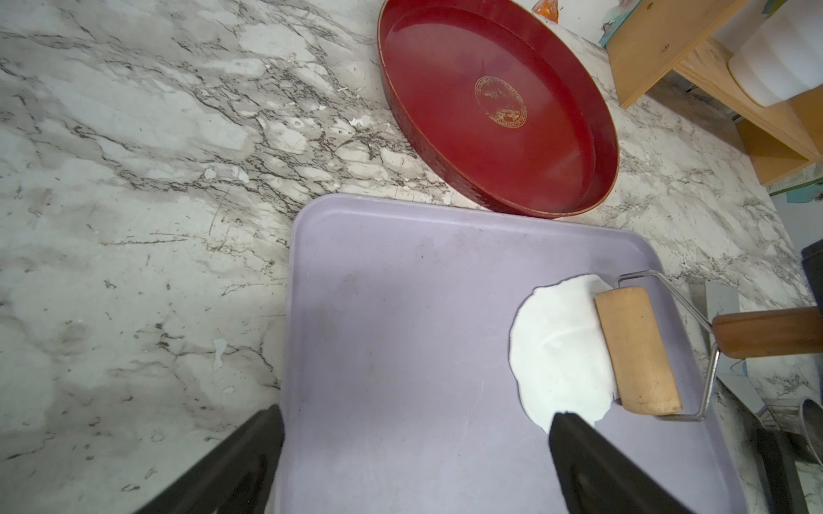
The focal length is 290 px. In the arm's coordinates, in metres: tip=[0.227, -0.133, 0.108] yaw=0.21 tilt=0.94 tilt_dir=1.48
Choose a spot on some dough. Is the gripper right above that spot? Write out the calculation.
Dough: pixel (558, 350)
Where the gripper would land: (357, 413)
Offset right in the picture ≈ 0.167 m
Offset up in the picture ≈ 0.042 m
Picture right, in the arm's axes = (cos(yaw), sin(yaw)) = (cos(0.21), sin(0.21)) = (0.978, 0.208)
Picture up, in the arm's axes = (-sin(yaw), cos(yaw)) = (-0.208, 0.978)
Move = offset right * picture right + offset up * picture up = 0.167 * (0.978, 0.208) + 0.042 * (-0.208, 0.978) = (0.155, 0.076) m
Target = tip + move = (0.227, -0.133) + (0.155, 0.076) = (0.382, -0.057) m
Length of the move = sqrt(0.155^2 + 0.076^2) = 0.173 m
Lined up (within 0.02 m)? 0.173 >= 0.02, so no
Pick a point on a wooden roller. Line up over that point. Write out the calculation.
Wooden roller: pixel (644, 375)
Where the gripper would land: (357, 413)
Offset right in the picture ≈ 0.227 m
Offset up in the picture ≈ 0.022 m
Picture right, in the arm's axes = (cos(yaw), sin(yaw)) = (cos(0.21), sin(0.21)) = (0.978, 0.208)
Picture up, in the arm's axes = (-sin(yaw), cos(yaw)) = (-0.208, 0.978)
Move = offset right * picture right + offset up * picture up = 0.227 * (0.978, 0.208) + 0.022 * (-0.208, 0.978) = (0.217, 0.069) m
Target = tip + move = (0.227, -0.133) + (0.217, 0.069) = (0.444, -0.064) m
Length of the move = sqrt(0.217^2 + 0.069^2) = 0.228 m
Lined up already (within 0.02 m)? 0.228 >= 0.02, so no
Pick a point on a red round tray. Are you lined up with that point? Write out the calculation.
Red round tray: pixel (498, 106)
Where the gripper would land: (357, 413)
Offset right in the picture ≈ 0.137 m
Offset up in the picture ≈ 0.294 m
Picture right, in the arm's axes = (cos(yaw), sin(yaw)) = (cos(0.21), sin(0.21)) = (0.978, 0.208)
Picture up, in the arm's axes = (-sin(yaw), cos(yaw)) = (-0.208, 0.978)
Move = offset right * picture right + offset up * picture up = 0.137 * (0.978, 0.208) + 0.294 * (-0.208, 0.978) = (0.073, 0.316) m
Target = tip + move = (0.227, -0.133) + (0.073, 0.316) = (0.300, 0.183) m
Length of the move = sqrt(0.073^2 + 0.316^2) = 0.324 m
Lined up (within 0.02 m)? 0.324 >= 0.02, so no
